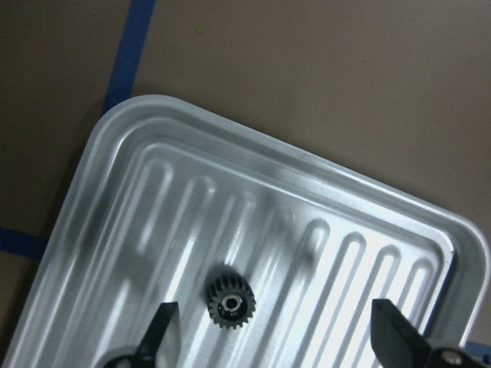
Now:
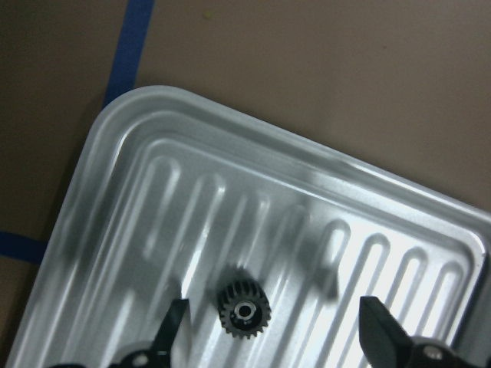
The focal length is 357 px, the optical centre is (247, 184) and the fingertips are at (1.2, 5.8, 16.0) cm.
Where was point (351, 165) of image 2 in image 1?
[331, 170]
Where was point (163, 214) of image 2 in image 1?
[157, 213]
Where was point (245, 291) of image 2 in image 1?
[232, 284]
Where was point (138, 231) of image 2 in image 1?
[133, 228]
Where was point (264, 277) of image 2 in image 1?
[250, 272]
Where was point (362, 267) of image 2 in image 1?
[340, 263]
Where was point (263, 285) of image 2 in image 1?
[249, 279]
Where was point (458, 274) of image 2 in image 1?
[428, 270]
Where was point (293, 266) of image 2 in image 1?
[276, 262]
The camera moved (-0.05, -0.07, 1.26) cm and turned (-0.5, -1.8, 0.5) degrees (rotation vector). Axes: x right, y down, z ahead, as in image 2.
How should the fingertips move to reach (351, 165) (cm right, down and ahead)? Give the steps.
In image 1: (331, 170)
Lens distortion: small
Without the rotation = (331, 170) rotated by (0.5, 1.8, -0.5) degrees = (343, 166)
Disparity in x = 343 - 351 = -8 px, too small to triangulate
Depth ≈ 15.2 cm
Right of the camera = (x - centre x) × depth / focal length = (351 - 247) × 15.2 / 357 = 4.4 cm
Down from the camera = (y - centre y) × depth / focal length = (165 - 184) × 15.2 / 357 = -0.8 cm
From the fingertips = (right, down, depth) - fingertips = (4.4, -0.8, 15.2) - (1.2, 5.8, 16.0) = (3.2, -6.6, -0.8) cm
Between the fingers? no
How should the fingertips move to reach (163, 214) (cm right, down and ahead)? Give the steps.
In image 1: (157, 213)
Lens distortion: small
Without the rotation = (157, 213) rotated by (0.5, 1.8, -0.5) degrees = (169, 210)
Disparity in x = 169 - 163 = 6 px, too small to triangulate
Depth ≈ 15.0 cm
Right of the camera = (x - centre x) × depth / focal length = (163 - 247) × 15.0 / 357 = -3.5 cm
Down from the camera = (y - centre y) × depth / focal length = (214 - 184) × 15.0 / 357 = 1.3 cm
From the fingertips = (right, down, depth) - fingertips = (-3.5, 1.3, 15.0) - (1.2, 5.8, 16.0) = (-4.7, -4.5, -1.0) cm
Between the fingers? no
